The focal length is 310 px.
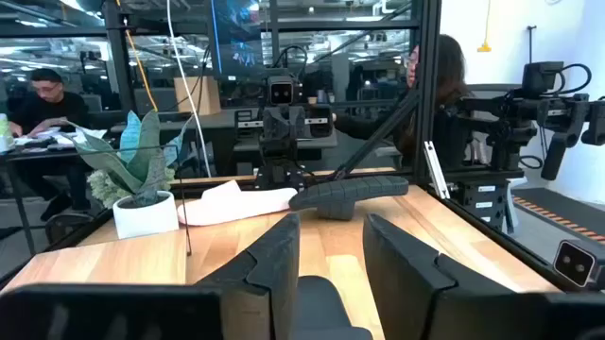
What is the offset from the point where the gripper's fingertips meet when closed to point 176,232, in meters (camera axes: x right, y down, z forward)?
(-0.204, 0.069, 0.349)

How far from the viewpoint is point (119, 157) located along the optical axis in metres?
0.450

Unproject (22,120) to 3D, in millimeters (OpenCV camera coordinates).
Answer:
(-2032, -389, 2174)

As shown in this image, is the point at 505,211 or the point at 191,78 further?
the point at 191,78

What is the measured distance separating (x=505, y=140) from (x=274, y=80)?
2.049 feet

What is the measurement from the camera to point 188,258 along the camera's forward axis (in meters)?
0.482

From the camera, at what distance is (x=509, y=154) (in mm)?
816

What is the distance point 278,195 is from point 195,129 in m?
0.623

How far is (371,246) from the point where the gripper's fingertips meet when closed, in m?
0.019

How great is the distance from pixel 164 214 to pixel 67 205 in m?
2.602

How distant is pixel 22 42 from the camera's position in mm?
2391

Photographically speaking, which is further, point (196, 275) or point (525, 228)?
point (525, 228)

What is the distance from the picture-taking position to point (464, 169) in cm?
83.4

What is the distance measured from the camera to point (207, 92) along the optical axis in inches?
55.26

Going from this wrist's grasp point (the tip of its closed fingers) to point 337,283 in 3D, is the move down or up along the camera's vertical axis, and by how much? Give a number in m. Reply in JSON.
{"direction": "down", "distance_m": 0.128}

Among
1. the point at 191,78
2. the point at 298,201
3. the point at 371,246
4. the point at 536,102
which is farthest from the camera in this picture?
the point at 191,78

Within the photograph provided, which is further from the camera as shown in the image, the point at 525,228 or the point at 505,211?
the point at 525,228

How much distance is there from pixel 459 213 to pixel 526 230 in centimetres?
245.9

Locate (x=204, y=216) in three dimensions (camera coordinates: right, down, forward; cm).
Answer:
(-19.7, 8.3, 59.8)

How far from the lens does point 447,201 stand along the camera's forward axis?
680mm

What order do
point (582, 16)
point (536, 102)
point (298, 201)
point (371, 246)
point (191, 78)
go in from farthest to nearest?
point (582, 16), point (191, 78), point (536, 102), point (298, 201), point (371, 246)

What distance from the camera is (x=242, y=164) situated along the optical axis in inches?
45.22

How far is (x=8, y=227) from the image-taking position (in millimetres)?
2674

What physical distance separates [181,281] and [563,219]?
3390mm

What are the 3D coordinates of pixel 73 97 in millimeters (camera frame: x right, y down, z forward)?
(-1781, -589, 2323)

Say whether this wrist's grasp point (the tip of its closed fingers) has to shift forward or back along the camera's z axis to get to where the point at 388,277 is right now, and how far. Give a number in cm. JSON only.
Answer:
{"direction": "back", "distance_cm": 2.9}

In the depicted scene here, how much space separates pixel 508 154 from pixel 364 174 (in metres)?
0.389
